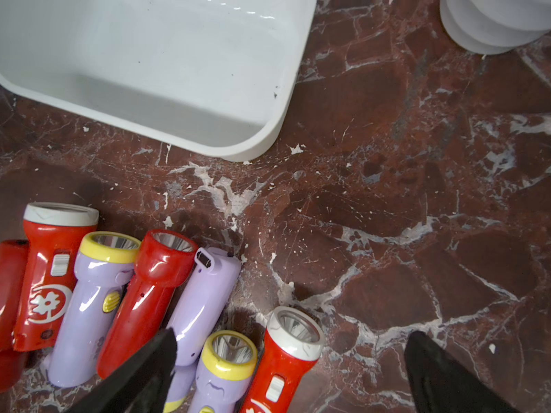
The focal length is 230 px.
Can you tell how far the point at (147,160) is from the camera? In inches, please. Around 9.6 in.
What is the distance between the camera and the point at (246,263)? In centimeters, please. Around 22.5 cm.
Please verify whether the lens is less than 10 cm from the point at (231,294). no
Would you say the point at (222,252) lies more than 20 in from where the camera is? no
